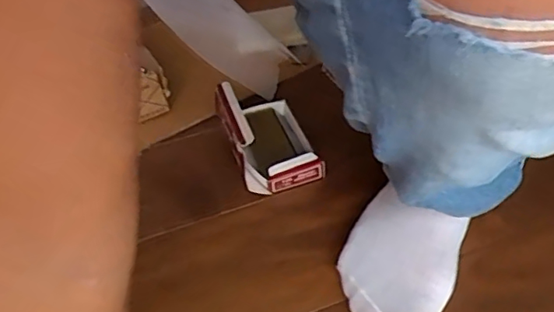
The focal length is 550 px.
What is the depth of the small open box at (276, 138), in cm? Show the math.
Edges: (226, 82), (267, 195)
True size ≈ 13.8 cm
Apparent size = sqrt((267 - 226)^2 + (195 - 82)^2) = 120 px
Depth = focal length * true size / apparent size = 550 * 13.8 / 120 = 63.2 cm
